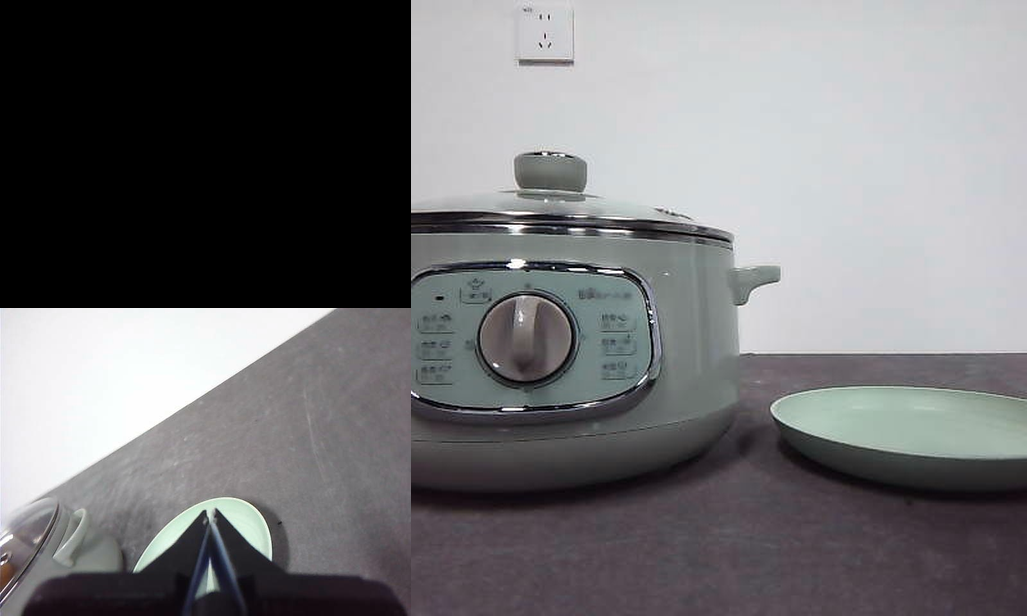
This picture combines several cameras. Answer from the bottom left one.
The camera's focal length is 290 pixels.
Describe the move, relative to the hand, that would put the fingertips at the plate at <247, 523>.
Right 0.04 m, then down 0.12 m, then forward 0.18 m.
I'm teleoperating. How do I nudge the gripper in its own frame to get to the steamer at <84, 549>?
Left 0.15 m, then down 0.15 m, then forward 0.17 m.
